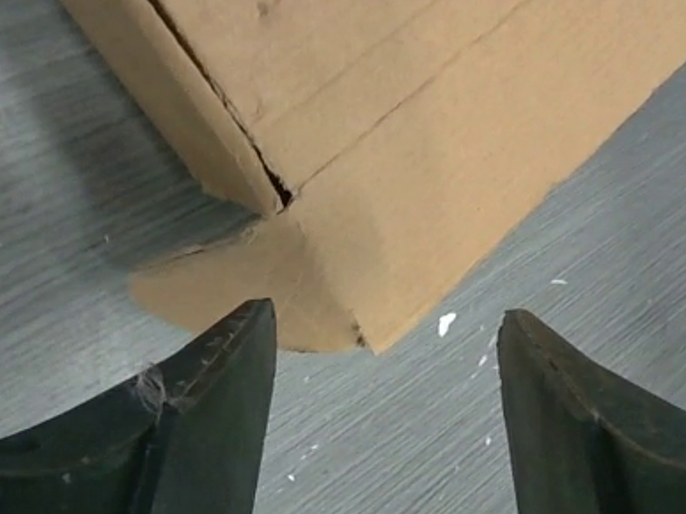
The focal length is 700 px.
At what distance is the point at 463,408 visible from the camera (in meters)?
0.29

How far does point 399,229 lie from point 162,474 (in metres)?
0.11

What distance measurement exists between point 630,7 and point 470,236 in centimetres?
9.2

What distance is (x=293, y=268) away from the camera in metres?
0.17

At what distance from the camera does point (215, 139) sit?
0.16m

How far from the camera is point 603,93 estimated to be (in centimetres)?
21.1

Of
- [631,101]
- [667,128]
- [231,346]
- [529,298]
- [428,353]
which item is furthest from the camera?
[667,128]

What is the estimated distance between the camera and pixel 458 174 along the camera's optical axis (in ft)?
0.62

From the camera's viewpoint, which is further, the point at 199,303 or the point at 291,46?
the point at 199,303

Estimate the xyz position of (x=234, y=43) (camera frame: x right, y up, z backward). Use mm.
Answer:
(-23, 46, -149)

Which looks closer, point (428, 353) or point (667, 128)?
point (428, 353)

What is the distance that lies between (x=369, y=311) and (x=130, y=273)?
75 millimetres

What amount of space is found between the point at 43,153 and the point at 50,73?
2.1 centimetres

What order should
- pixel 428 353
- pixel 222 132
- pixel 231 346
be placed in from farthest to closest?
pixel 428 353 > pixel 222 132 > pixel 231 346

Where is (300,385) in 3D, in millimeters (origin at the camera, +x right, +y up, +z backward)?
(-15, -45, -246)

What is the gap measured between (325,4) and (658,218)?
9.52 inches

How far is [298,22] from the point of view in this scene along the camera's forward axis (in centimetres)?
15.6

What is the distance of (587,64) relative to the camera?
20.5cm

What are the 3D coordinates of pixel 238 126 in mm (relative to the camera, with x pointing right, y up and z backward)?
(-23, 29, -154)

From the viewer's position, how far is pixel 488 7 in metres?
0.18

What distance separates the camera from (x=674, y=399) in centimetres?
36.9

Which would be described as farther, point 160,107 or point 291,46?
point 160,107

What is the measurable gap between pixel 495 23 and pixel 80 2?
0.11m
